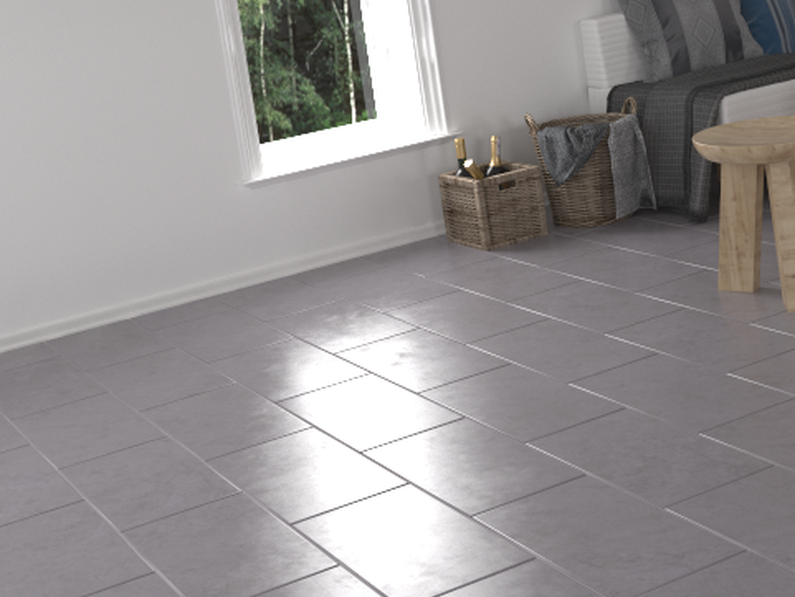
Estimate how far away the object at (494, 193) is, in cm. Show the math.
Endpoints: (510, 162), (510, 230)
True span ≈ 24.7 cm
Span in the image = 230 - 162 = 68 px
Focal length ≈ 1470 px
Depth = focal length · true span / span in the image = 1470 · 24.7 / 68 = 534.0 cm
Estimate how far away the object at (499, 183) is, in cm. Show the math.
Endpoints: (497, 136), (497, 244)
True span ≈ 40.6 cm
Span in the image = 244 - 136 = 108 px
Depth = focal length · true span / span in the image = 1470 · 40.6 / 108 = 552.6 cm
